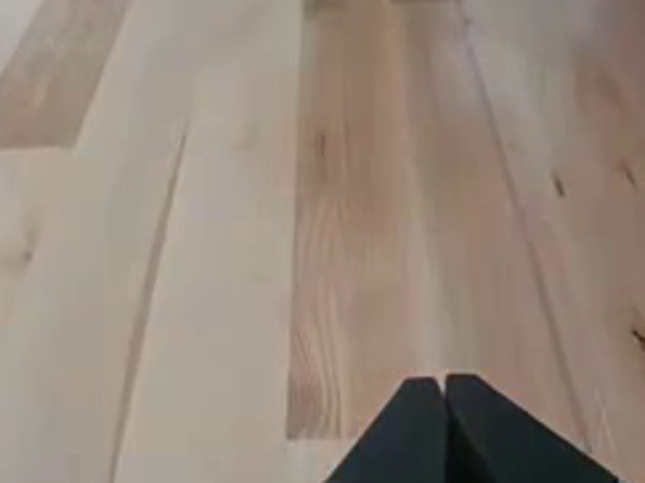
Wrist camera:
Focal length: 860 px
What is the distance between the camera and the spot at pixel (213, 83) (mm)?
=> Somewhere near 372 mm.
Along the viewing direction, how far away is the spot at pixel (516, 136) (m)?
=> The depth is 0.329 m.
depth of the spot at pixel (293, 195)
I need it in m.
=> Looks like 0.308 m.
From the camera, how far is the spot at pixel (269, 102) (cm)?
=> Depth: 35.8 cm.
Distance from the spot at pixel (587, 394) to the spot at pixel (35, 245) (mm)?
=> Close to 185 mm.
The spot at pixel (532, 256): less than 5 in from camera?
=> no
